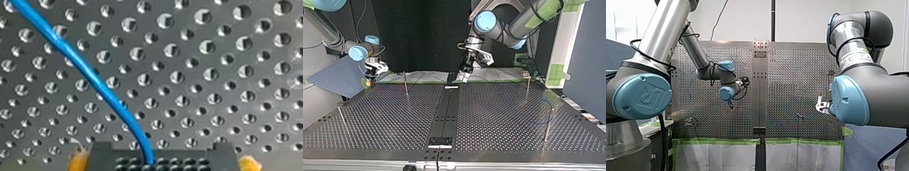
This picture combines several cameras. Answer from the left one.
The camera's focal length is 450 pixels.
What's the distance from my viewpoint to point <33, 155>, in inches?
13.1 inches.
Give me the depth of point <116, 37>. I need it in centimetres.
25.5 centimetres.
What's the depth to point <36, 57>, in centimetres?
26.7 centimetres.
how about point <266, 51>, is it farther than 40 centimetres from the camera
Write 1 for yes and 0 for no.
0
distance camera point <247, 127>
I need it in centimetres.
28.9 centimetres.
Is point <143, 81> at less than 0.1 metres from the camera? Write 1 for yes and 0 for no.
0
